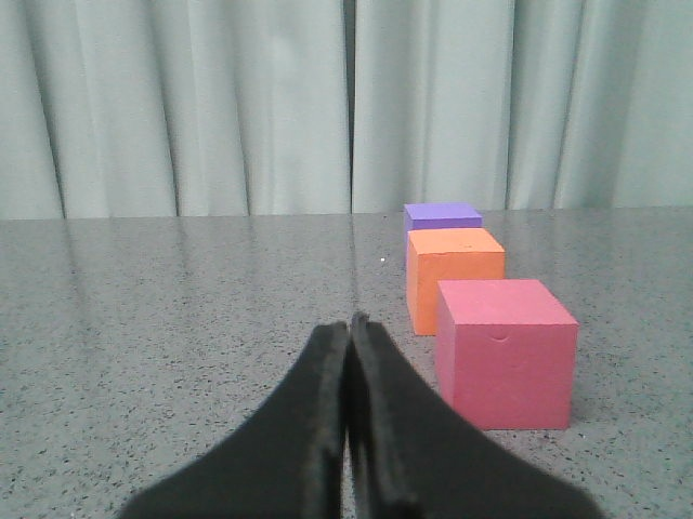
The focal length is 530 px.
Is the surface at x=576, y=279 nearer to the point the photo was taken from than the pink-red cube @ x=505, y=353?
No
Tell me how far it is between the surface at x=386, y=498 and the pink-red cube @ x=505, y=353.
Around 21.4cm, point to point.
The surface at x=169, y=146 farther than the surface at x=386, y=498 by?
That's about 65.5cm.
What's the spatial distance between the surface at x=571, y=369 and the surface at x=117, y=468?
Straight line: 22.5cm.
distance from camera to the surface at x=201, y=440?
Roughly 27.2cm from the viewpoint.
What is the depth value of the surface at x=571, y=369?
About 26.4cm.
